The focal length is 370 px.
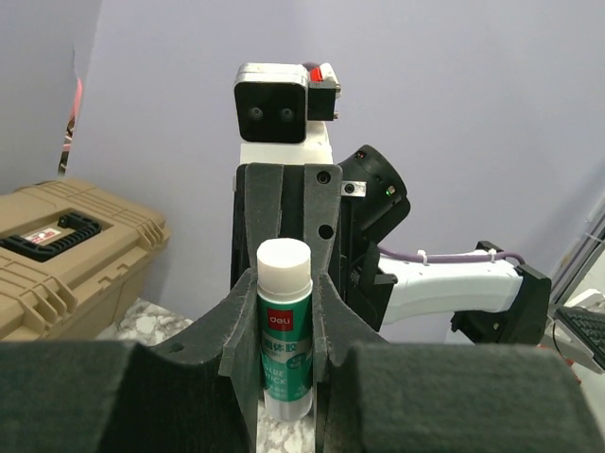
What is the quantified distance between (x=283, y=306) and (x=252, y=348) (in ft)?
0.090

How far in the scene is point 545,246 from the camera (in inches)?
28.87

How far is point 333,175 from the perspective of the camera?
8.09 inches

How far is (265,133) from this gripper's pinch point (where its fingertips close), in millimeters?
113

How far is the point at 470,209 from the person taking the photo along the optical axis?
72.5 centimetres

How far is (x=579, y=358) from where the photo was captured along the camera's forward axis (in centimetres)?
63.3

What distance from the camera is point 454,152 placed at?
27.36 inches

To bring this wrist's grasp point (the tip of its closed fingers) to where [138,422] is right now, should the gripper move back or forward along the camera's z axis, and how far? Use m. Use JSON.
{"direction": "back", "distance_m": 0.112}

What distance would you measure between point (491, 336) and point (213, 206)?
0.564 meters

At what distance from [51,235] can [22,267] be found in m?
0.121

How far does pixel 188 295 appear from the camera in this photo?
84.9 cm

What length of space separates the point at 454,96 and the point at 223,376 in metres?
0.718

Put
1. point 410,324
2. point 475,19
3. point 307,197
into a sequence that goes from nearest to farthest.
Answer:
point 307,197 → point 475,19 → point 410,324

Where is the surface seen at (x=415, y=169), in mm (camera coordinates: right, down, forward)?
(211, -119, 711)

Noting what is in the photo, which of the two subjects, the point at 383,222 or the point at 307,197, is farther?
the point at 383,222

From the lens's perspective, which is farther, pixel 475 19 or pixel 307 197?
pixel 475 19

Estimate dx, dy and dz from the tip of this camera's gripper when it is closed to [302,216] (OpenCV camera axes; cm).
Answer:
(0.5, -2.7, 6.1)

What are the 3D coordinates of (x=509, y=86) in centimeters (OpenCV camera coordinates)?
(36.2, -25.7, 65.0)

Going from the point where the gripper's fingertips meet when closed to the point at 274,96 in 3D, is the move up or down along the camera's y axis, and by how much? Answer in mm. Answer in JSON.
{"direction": "up", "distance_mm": 95}

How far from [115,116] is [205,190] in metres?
0.231

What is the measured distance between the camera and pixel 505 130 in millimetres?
674

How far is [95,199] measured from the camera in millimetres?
678

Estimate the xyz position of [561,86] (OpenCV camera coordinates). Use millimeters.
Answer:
(448, -254, 642)

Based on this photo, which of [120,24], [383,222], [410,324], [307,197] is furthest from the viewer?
[410,324]

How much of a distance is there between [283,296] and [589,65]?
0.775 meters

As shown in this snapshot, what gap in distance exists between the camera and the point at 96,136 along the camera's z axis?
0.760 metres

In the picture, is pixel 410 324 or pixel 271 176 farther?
pixel 410 324
